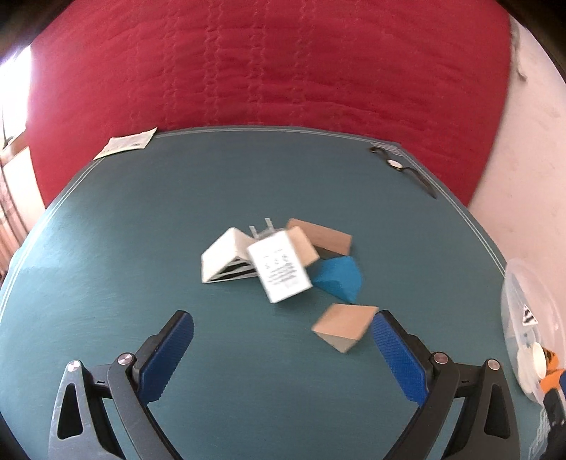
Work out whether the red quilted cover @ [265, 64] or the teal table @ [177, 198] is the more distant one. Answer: red quilted cover
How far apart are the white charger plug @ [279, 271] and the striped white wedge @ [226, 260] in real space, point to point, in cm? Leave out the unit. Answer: 4.0
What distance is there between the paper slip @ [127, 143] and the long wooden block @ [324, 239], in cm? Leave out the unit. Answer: 47.9
